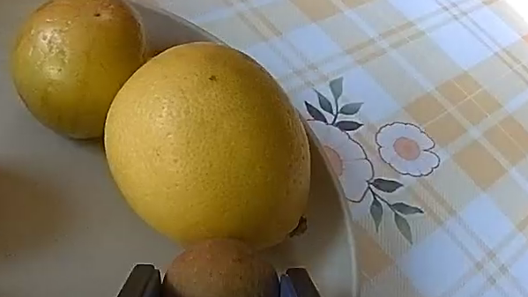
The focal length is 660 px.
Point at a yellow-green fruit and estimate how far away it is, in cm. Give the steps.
Location: (206, 139)
Endpoints: (105, 137), (308, 149)
Span in the image = sqrt((308 - 105)^2 + (149 - 137)^2) = 203 px
Real span ≈ 5.3 cm
Distance from the camera = focal length * real span / span in the image = 660 * 5.3 / 203 = 17.2 cm
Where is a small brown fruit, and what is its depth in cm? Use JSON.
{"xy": [220, 286], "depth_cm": 13.4}
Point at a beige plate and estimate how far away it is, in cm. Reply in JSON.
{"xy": [49, 231], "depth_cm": 18.5}
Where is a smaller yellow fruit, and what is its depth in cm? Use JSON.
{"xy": [78, 48], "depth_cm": 18.6}
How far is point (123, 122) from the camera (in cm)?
16.6
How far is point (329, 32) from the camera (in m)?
0.279
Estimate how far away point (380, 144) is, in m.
0.241
